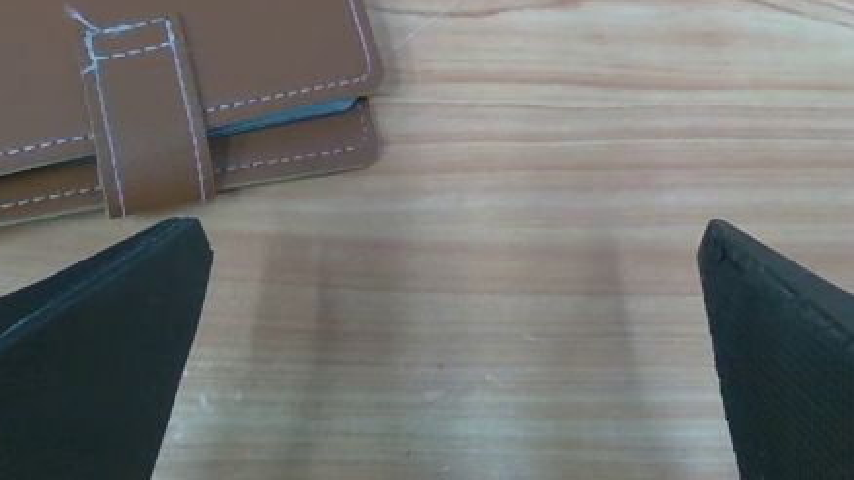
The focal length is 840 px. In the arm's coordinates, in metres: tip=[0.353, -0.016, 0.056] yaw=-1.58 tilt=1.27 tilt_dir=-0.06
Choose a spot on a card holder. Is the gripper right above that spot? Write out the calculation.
Card holder: at (119, 53)
Where the gripper would land: (423, 291)
Offset right in the picture ≈ -0.066 m
Offset up in the picture ≈ 0.043 m
Picture right, in the arm's axes = (cos(yaw), sin(yaw)) = (cos(-1.58), sin(-1.58)) = (-0.009, -1.000)
Picture up, in the arm's axes = (-sin(yaw), cos(yaw)) = (1.000, -0.009)
Move = offset right * picture right + offset up * picture up = -0.066 * (-0.009, -1.000) + 0.043 * (1.000, -0.009) = (0.044, 0.066) m
New position = tip + move = (0.353, -0.016) + (0.044, 0.066) = (0.397, 0.050) m
Distance to move = sqrt(0.044^2 + 0.066^2) = 0.079 m
Lined up (within 0.02 m)? 0.079 >= 0.02, so no
